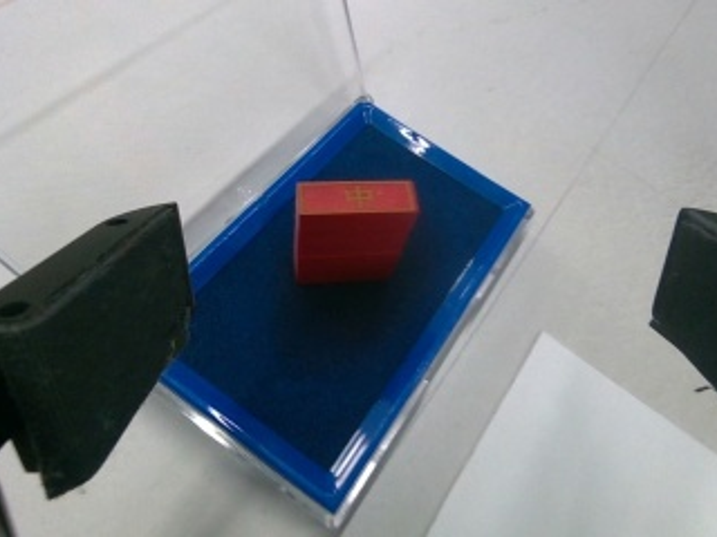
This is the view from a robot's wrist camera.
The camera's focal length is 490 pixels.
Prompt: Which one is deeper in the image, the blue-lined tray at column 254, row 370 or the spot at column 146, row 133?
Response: spot at column 146, row 133

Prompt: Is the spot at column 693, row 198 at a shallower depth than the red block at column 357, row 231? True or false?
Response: false

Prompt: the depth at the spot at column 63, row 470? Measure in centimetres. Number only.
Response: 6.4

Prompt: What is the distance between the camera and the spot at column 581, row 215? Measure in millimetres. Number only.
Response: 210

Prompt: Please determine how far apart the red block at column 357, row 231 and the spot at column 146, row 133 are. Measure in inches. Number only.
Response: 4.6

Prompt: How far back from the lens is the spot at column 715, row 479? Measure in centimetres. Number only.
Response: 16.3

